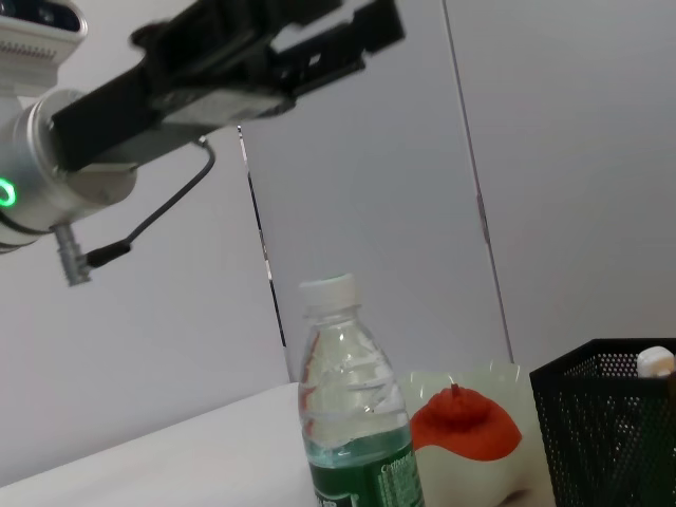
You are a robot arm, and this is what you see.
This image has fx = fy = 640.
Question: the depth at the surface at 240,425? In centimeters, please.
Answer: 76.1 centimeters from the camera.

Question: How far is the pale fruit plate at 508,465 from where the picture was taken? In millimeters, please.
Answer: It's roughly 393 millimeters from the lens.

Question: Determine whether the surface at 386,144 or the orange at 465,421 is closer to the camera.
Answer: That's the orange at 465,421.

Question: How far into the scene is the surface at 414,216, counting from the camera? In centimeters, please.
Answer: I'd estimate 68.9 centimeters.

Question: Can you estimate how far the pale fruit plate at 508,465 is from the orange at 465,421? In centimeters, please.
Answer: approx 6.3 centimeters

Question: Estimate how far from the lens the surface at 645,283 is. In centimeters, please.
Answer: The camera is 50.8 centimeters from the surface at 645,283.

